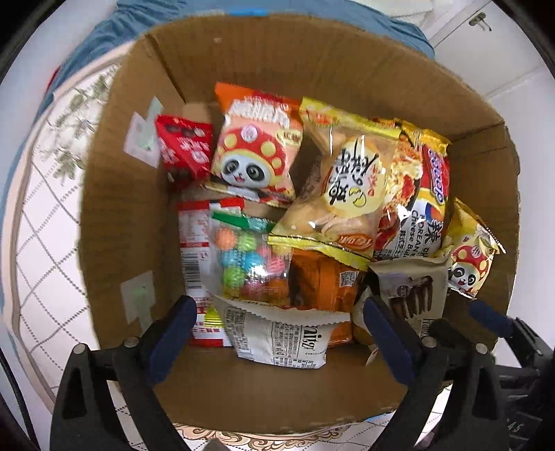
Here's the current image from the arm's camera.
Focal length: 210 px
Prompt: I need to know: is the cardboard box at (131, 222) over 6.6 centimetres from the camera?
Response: yes

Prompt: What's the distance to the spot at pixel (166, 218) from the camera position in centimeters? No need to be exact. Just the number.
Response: 18

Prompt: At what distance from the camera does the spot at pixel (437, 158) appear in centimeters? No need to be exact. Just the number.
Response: 17

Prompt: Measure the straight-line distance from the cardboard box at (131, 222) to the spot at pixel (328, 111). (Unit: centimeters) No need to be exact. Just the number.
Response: 17

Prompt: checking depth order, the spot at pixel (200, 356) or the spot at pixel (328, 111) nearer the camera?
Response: spot at pixel (328, 111)

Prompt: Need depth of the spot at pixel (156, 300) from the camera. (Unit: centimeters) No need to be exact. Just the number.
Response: 16

